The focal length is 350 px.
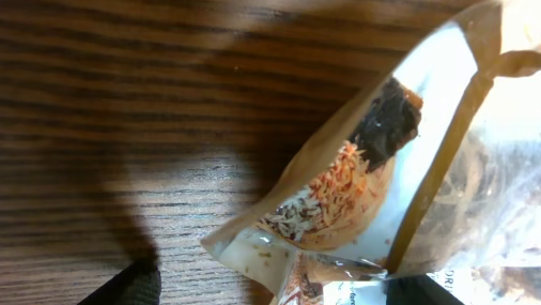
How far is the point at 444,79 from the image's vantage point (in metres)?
0.066

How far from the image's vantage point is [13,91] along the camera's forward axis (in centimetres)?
6.8

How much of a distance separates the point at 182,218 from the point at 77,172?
0.091ft

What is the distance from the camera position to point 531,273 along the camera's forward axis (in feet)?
0.323

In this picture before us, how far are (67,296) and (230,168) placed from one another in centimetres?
5.9

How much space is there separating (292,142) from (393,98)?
3.1cm

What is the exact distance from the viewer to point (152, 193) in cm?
8.6

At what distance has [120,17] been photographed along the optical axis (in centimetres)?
6.7

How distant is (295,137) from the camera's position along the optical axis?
0.290 ft

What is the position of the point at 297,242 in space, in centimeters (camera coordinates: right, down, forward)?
(0.5, 1.8, 7.0)

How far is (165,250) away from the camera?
0.096 m

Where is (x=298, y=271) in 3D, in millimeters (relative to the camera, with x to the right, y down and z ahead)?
(6, 27, 78)

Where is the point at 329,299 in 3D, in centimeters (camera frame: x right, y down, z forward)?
(1.4, 3.4, 8.0)

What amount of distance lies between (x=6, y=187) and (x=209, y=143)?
4.6 cm

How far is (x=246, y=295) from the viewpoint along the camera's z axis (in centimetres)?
11.2

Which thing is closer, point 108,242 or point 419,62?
point 419,62

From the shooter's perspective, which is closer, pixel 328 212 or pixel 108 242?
pixel 328 212

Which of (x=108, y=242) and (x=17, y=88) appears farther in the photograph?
(x=108, y=242)

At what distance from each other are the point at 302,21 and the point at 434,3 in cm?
3.2

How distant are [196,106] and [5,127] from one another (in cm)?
3.9

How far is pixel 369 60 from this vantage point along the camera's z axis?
3.28 inches
